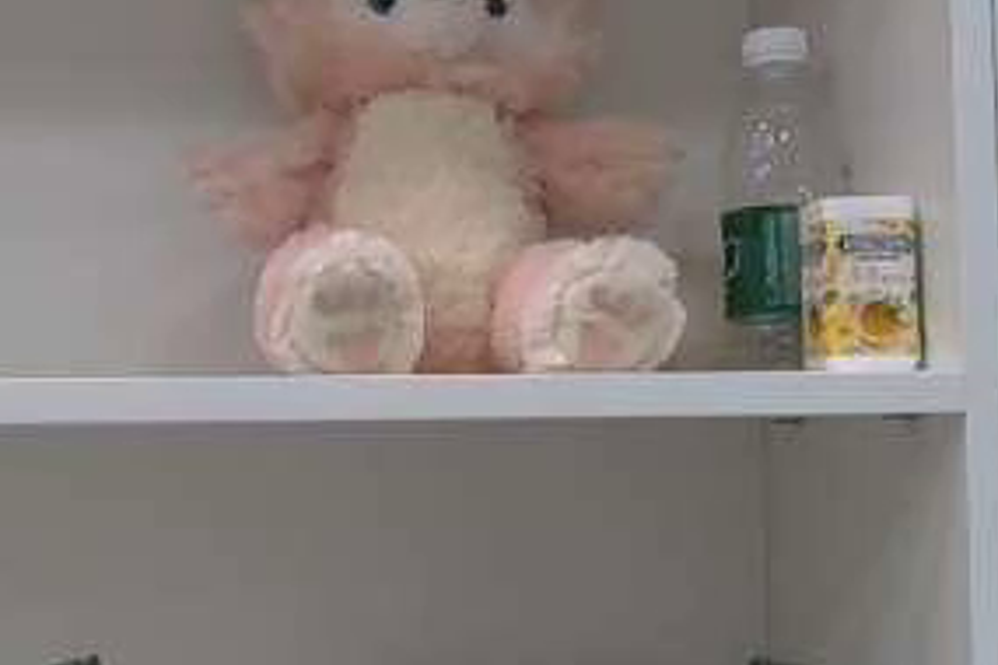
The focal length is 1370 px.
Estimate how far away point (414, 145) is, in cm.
67.2
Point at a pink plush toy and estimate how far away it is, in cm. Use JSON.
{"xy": [428, 47], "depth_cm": 68.5}
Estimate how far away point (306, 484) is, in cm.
79.2
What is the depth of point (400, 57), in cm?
68.8
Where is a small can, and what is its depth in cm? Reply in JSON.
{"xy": [863, 239], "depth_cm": 60.9}
